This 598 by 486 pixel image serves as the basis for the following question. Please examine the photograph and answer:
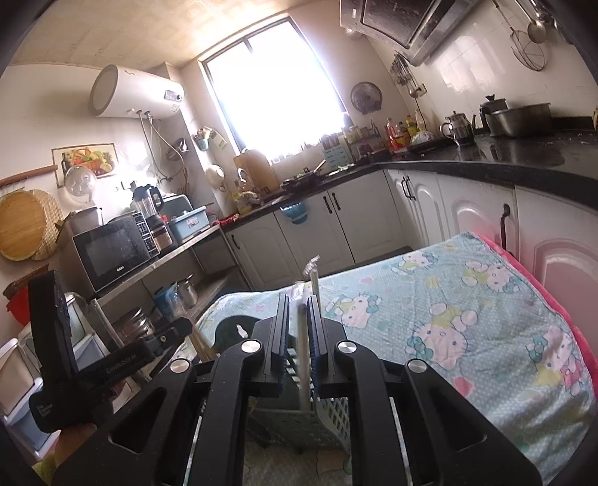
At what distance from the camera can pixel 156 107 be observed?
1389 mm

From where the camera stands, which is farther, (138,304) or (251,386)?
(138,304)

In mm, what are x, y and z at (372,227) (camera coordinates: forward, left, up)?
(1553, -526, 135)

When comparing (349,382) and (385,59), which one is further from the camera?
(385,59)

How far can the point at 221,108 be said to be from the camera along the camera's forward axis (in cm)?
205.5

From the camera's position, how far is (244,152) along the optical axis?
204.2cm

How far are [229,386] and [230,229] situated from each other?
1.750 meters

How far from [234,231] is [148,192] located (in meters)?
0.740

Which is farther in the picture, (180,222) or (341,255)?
(341,255)

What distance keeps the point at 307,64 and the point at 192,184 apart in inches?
64.76

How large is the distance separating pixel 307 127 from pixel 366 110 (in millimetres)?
590

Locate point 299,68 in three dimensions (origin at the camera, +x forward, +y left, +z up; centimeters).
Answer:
(179.7, -2.0, 178.2)

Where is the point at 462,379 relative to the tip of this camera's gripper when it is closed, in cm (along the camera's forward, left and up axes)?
(4.8, -18.7, -11.6)

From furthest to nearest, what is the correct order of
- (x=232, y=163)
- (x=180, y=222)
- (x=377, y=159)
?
(x=232, y=163) → (x=377, y=159) → (x=180, y=222)

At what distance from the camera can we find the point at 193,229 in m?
1.486

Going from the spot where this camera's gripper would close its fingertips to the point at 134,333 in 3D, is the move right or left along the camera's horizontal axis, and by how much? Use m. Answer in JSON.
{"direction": "left", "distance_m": 0.708}

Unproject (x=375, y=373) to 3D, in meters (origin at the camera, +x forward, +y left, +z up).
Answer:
(0.062, -0.025, -0.040)

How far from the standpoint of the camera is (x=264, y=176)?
81.11 inches

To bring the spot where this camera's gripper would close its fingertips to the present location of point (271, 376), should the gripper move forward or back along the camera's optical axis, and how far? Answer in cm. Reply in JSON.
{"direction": "back", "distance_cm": 6.1}

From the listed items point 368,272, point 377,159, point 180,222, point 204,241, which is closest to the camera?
point 368,272

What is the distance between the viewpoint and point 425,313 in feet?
1.032

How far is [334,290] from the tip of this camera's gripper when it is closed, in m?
0.399

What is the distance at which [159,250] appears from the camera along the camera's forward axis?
43.33 inches

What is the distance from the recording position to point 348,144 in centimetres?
183.1

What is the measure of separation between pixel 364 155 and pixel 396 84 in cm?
80.9

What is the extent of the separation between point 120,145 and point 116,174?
0.293 metres

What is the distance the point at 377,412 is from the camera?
0.153ft
